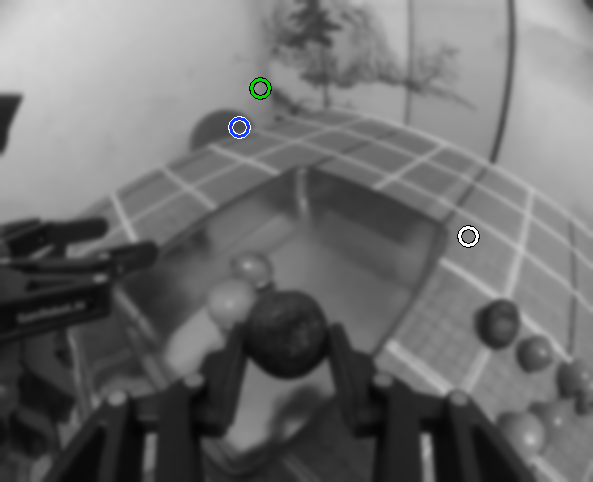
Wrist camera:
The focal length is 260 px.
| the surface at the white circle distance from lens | 258mm. |
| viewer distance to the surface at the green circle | 1589mm. |
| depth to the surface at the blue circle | 1570mm. |
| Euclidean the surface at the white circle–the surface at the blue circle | 1610mm. |
